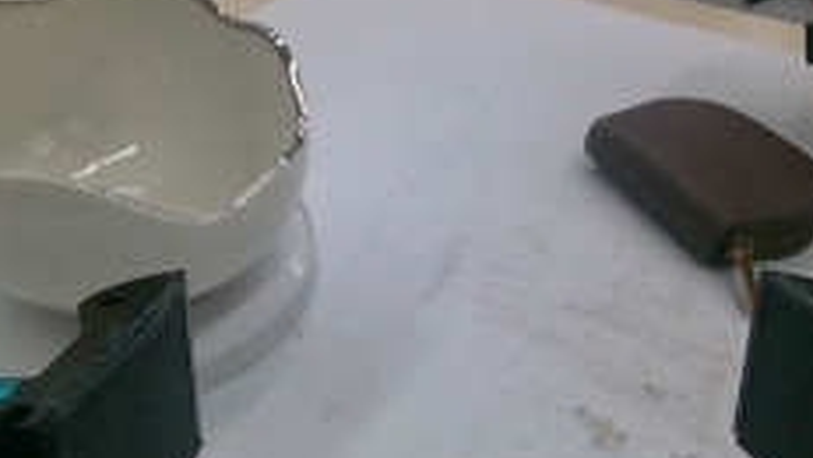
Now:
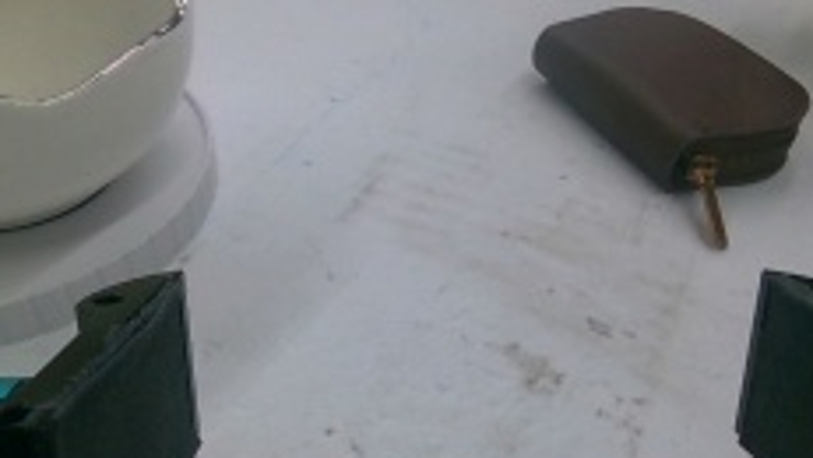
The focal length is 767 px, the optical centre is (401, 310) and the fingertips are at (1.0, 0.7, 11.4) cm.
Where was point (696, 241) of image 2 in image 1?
[737, 313]
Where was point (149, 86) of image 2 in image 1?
[279, 199]
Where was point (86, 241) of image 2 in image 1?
[218, 322]
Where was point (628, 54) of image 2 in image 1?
[671, 144]
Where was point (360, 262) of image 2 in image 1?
[446, 335]
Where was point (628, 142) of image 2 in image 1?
[672, 222]
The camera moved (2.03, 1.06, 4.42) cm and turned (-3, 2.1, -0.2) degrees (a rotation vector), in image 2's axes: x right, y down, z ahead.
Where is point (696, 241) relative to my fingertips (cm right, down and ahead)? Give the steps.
In image 1: (737, 313)
Lens distortion: small
Without the rotation = (737, 313) rotated by (3, -2.1, 0.2) degrees = (704, 274)
Disparity in y = 274 − 241 = 33 px
Pixels from centre = 274 − 310 = -36 px
Depth = (focal length × move down − pixels from centre × move ahead) / disparity = (767 × 1.06 − (-36) × 4.42) / 33 = (813.02 − (-159.12)) / 33 = 972.14 / 33 = 29.5 cm
Right of the camera = (x − centre x) × depth / focal length = (696 − 401) × 29.5 / 767 = 11.3 cm
Down from the camera = (y − centre y) × depth / focal length = (241 − 310) × 29.5 / 767 = -2.7 cm
From the fingertips = (right, down, depth) − fingertips = (11.3, -2.7, 29.5) − (1.0, 0.7, 11.4) = (10.3, -3.4, 18.1) cm
Between the fingers? no
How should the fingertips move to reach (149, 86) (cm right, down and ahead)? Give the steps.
In image 1: (279, 199)
Lens distortion: small
Without the rotation = (279, 199) rotated by (3, -2.1, 0.2) degrees = (249, 156)
Disparity in x = 249 − 149 = 100 px
Pixels from centre = 249 − 401 = -152 px
Depth = (focal length × move right − pixels from centre × move ahead) / disparity = (767 × 2.03 − (-152) × 4.42) / 100 = (1557.01 − (-671.84)) / 100 = 2228.85 / 100 = 22.3 cm
Right of the camera = (x − centre x) × depth / focal length = (149 − 401) × 22.3 / 767 = -7.3 cm
Down from the camera = (y − centre y) × depth / focal length = (86 − 310) × 22.3 / 767 = -6.5 cm
From the fingertips = (right, down, depth) − fingertips = (-7.3, -6.5, 22.3) − (1.0, 0.7, 11.4) = (-8.3, -7.2, 10.9) cm
Between the fingers? no
